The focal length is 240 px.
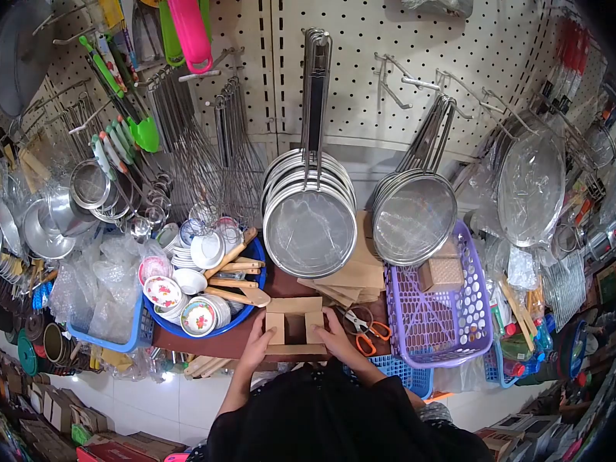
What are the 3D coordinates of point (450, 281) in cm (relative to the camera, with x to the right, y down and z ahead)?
(43.6, 15.2, 61.5)

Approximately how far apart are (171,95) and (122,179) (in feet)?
0.683

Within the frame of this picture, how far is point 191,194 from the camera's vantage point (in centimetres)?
53.6

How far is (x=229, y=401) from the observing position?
1.237 ft

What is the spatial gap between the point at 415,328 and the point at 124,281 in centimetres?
84.6

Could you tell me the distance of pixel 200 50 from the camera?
160 mm

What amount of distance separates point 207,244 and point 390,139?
0.452 meters

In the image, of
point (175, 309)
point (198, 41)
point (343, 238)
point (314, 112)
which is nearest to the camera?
point (198, 41)

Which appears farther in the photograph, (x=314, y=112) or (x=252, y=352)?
(x=252, y=352)

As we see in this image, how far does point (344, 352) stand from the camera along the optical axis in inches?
17.73

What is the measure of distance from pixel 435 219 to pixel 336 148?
283 mm

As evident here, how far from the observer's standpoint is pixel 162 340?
550mm

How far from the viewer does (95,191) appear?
322 millimetres

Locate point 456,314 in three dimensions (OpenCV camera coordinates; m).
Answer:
(0.495, 0.273, 0.635)

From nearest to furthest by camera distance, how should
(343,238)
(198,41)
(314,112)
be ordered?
(198,41) → (314,112) → (343,238)

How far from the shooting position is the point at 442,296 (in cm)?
67.7

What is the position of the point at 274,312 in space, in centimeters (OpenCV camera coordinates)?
(-7.5, 18.7, 51.8)

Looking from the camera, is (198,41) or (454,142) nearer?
(198,41)

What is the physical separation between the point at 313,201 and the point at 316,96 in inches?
7.48

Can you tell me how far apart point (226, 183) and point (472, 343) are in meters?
0.826

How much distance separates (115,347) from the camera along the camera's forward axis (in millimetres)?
433

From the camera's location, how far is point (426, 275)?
653 millimetres

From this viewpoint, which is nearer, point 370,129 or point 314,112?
point 314,112
